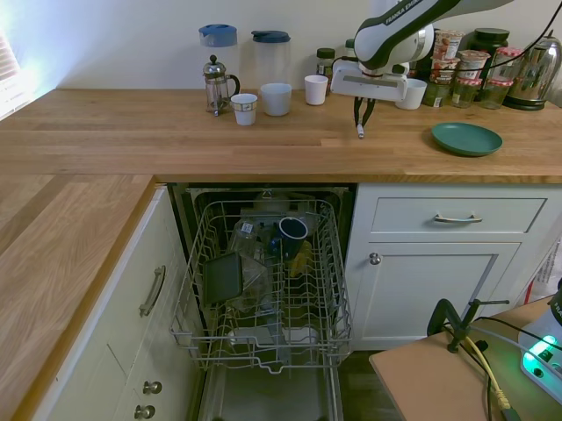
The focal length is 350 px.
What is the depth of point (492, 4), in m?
0.565
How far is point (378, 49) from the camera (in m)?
0.694
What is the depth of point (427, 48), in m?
0.746
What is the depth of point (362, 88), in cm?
91.6
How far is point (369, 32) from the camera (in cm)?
69.8
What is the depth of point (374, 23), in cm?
68.7
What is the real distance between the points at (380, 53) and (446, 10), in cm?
14.3
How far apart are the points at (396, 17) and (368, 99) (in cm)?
30.6
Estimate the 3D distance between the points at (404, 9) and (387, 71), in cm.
23.4
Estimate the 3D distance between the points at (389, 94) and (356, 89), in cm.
8.6
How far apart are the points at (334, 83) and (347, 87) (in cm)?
3.6
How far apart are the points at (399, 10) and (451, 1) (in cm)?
9.6
